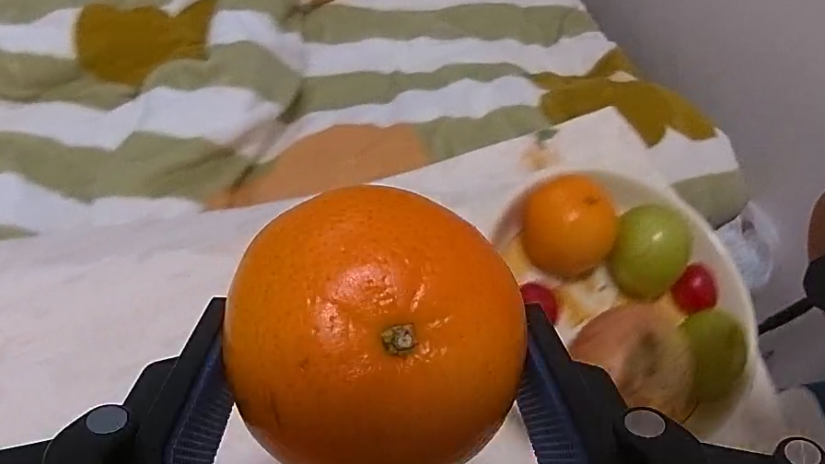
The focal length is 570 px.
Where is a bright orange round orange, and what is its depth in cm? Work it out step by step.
Position in the image: (568, 228)
Endpoints: (565, 278), (573, 174)
Span in the image = sqrt((573 - 565)^2 + (278 - 174)^2) = 104 px
Real span: about 6.1 cm
Distance = focal length * real span / span in the image = 570 * 6.1 / 104 = 33.4 cm
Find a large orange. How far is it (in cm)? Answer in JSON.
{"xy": [374, 319], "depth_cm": 8.6}
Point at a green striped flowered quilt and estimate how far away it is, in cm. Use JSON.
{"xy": [62, 37], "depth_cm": 57.8}
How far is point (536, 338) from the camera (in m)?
0.098
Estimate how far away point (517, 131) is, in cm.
59.6
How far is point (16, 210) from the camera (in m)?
0.462
